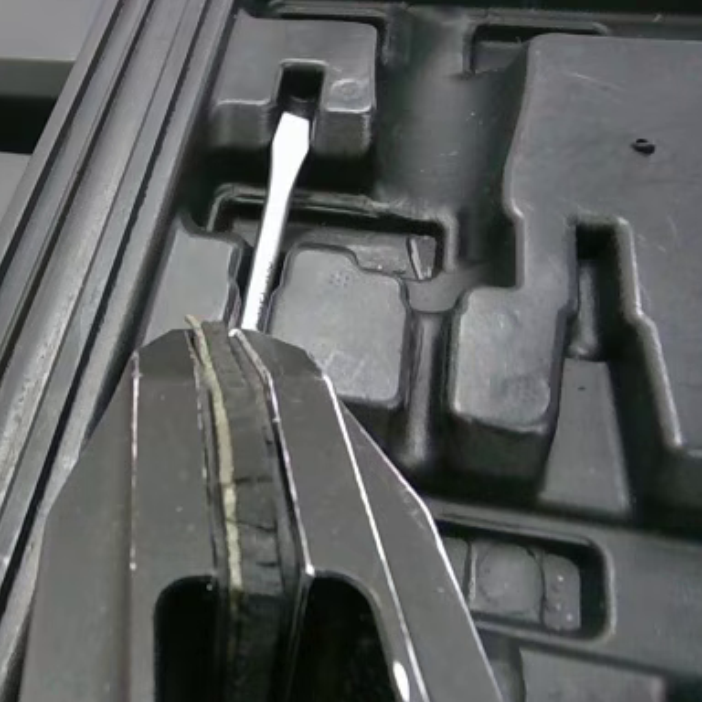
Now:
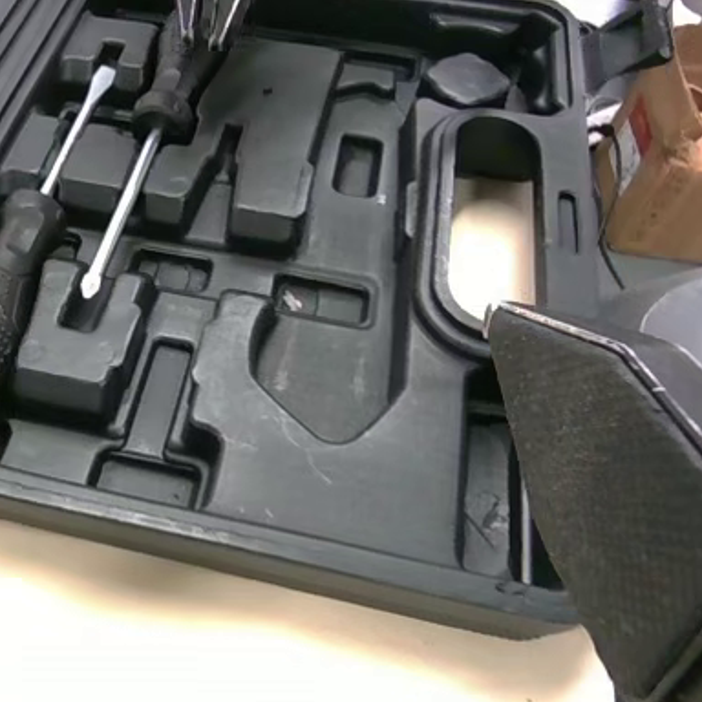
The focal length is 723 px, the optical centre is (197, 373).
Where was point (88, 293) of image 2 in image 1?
hidden
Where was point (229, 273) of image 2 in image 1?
[654, 589]
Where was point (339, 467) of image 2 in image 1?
out of view
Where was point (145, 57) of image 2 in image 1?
[369, 92]
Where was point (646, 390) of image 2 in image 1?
out of view
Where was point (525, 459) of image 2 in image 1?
out of view
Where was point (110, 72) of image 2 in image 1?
[302, 124]
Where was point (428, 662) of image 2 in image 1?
out of view
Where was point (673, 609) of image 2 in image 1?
on the gripper
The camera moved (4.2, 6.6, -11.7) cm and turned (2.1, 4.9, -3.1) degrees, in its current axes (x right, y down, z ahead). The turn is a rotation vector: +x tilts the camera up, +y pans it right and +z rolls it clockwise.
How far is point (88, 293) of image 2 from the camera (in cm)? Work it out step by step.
Same point in image 1: hidden, so can't triangulate
Depth ≈ 20.4 cm
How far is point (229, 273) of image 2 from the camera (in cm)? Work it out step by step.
Same point in image 1: (654, 589)
Lens distortion: too large to triangulate
Depth ≈ 21.7 cm
